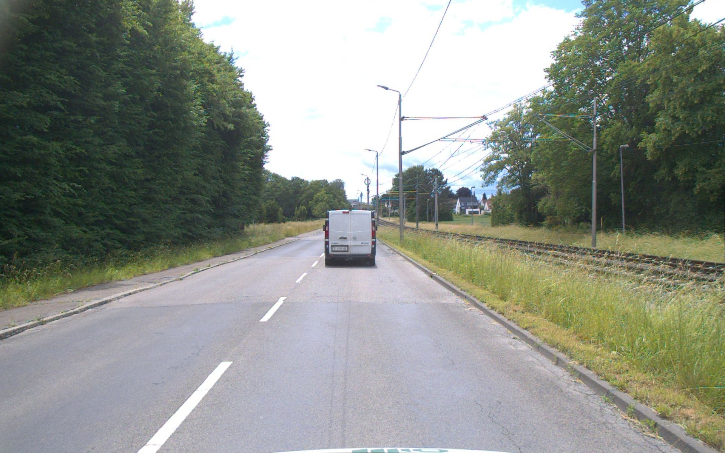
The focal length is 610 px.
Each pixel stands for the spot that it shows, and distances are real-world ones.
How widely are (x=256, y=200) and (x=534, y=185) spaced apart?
33.0 m

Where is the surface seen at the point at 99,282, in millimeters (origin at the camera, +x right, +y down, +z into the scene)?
(-7292, 1557, 16530)

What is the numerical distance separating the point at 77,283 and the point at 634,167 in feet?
118

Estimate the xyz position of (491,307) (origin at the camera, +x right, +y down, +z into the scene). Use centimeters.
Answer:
(211, 139, 1045)

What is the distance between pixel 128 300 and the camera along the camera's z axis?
12.7 metres

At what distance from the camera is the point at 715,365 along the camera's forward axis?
5.09 m

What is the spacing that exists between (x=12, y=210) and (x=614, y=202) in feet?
129

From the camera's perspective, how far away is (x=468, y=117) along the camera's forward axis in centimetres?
3518

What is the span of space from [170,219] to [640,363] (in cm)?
2525

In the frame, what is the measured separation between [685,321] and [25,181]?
18293 millimetres

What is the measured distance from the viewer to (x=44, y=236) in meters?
18.1

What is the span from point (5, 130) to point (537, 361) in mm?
15354

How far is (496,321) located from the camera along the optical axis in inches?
375

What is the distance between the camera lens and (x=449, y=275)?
15.8 metres

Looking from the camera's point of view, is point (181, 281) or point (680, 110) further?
point (680, 110)

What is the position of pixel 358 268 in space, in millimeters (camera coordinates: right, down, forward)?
(-338, 1440, 20266)

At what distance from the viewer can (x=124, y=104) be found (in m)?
22.4

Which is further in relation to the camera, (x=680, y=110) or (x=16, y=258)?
(x=680, y=110)

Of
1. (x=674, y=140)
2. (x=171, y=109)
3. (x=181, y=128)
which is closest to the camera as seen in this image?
(x=171, y=109)

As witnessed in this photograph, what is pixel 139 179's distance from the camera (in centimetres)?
2597

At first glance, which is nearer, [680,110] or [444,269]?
[444,269]

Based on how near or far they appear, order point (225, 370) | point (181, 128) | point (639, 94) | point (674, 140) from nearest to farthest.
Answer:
point (225, 370), point (181, 128), point (674, 140), point (639, 94)

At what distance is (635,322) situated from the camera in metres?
6.73
